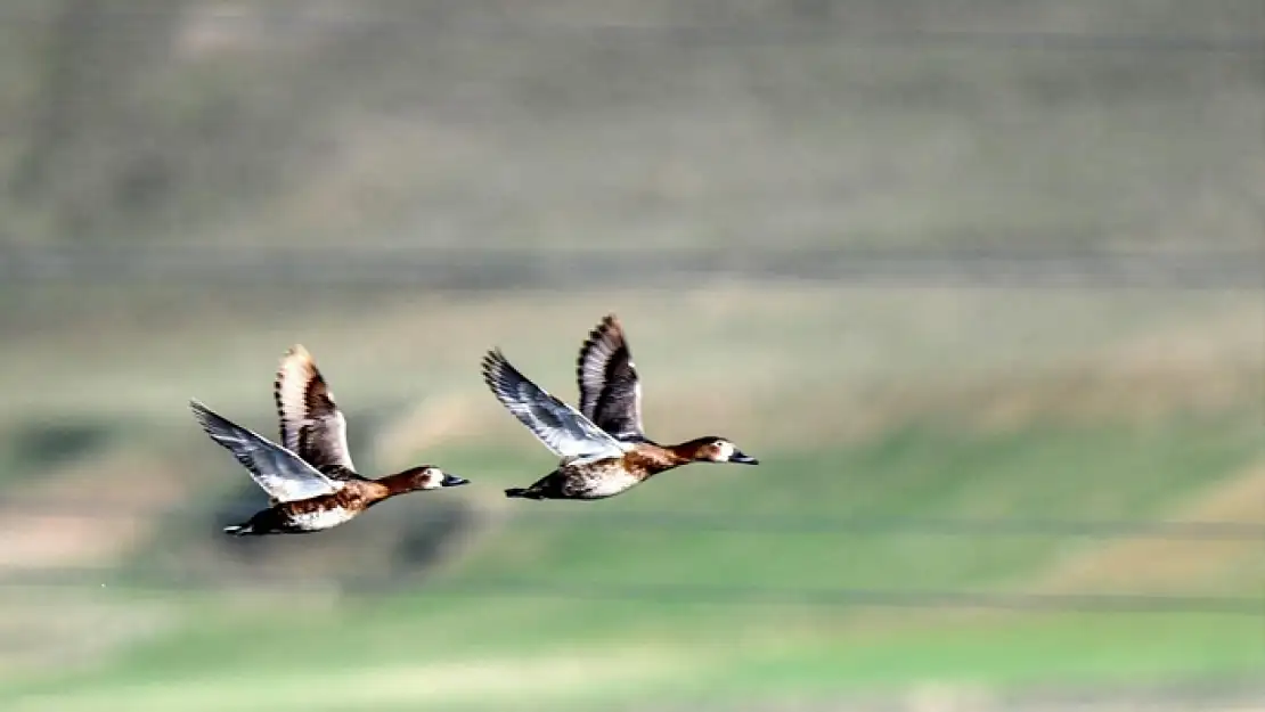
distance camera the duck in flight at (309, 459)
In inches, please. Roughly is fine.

180

